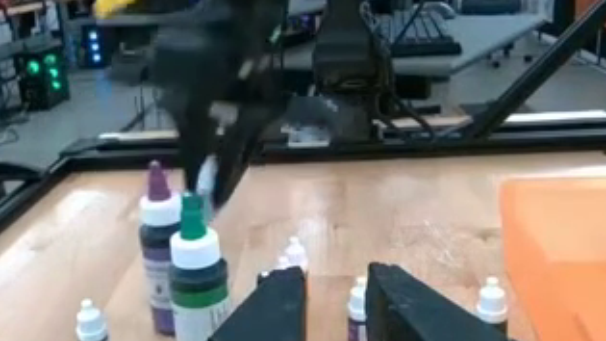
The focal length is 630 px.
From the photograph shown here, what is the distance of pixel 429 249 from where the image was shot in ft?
1.751

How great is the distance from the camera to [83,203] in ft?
2.204

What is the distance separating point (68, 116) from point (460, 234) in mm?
3874

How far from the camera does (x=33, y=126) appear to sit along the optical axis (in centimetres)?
387.3

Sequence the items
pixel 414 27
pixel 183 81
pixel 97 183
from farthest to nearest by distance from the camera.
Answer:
pixel 414 27
pixel 97 183
pixel 183 81

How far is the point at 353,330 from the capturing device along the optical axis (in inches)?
16.13

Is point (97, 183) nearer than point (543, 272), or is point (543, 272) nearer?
point (543, 272)

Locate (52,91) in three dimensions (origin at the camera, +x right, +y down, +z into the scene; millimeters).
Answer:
(-1777, -558, 4319)

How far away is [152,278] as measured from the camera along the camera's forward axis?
41.3 cm

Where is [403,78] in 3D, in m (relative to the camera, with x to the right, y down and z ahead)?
(0.160, -0.149, 1.018)

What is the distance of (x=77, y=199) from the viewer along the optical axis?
2.249ft

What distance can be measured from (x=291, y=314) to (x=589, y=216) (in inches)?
18.11

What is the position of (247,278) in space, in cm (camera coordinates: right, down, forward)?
(-4.6, 8.7, 50.1)

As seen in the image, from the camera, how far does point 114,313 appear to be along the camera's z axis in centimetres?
45.8

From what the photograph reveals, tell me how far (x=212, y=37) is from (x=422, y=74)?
0.664m

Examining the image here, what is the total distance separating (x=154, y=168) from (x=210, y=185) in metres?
0.057

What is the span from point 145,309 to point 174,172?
12.46 inches

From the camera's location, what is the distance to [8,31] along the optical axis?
4249mm

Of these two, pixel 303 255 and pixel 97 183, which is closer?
pixel 303 255

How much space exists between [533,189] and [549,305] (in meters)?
0.088

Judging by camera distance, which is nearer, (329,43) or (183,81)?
(183,81)

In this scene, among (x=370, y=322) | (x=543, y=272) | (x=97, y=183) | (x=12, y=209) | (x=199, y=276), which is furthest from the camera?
(x=97, y=183)

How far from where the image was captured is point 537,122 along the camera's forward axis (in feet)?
2.649
